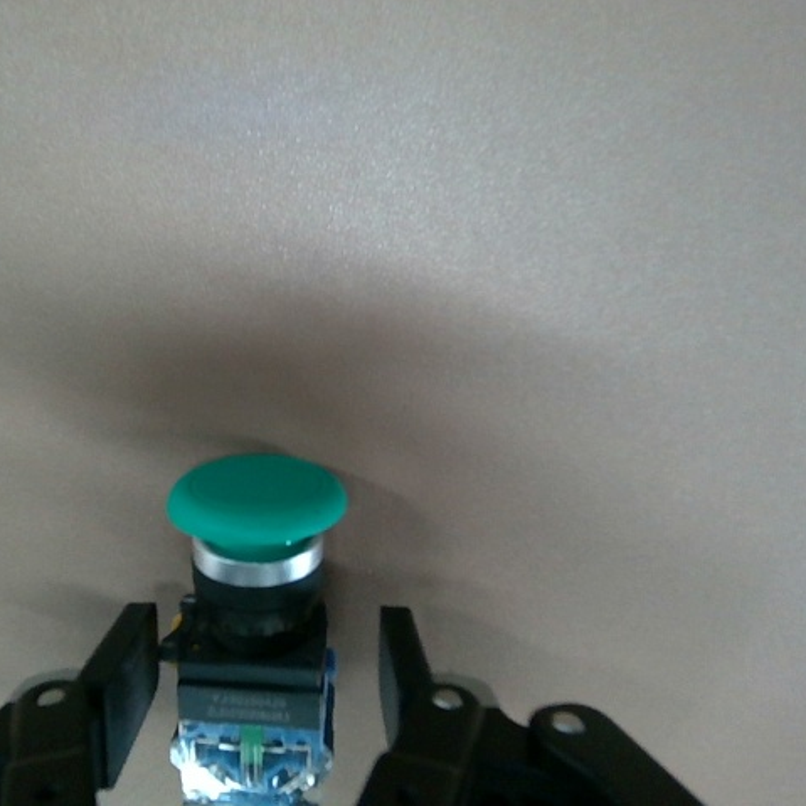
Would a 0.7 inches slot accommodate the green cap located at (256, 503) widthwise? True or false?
False
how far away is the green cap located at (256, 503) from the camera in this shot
13.3 centimeters
